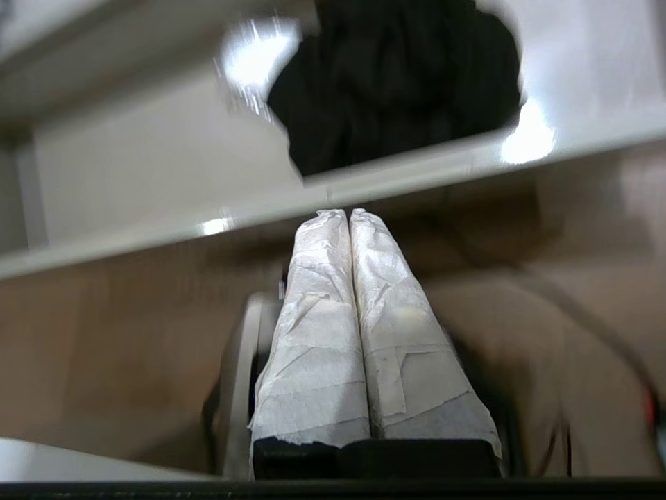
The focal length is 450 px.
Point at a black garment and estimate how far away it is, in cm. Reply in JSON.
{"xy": [397, 84], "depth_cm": 43.4}
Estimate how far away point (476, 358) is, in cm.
92.1
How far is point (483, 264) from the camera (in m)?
0.913
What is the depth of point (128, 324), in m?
1.336
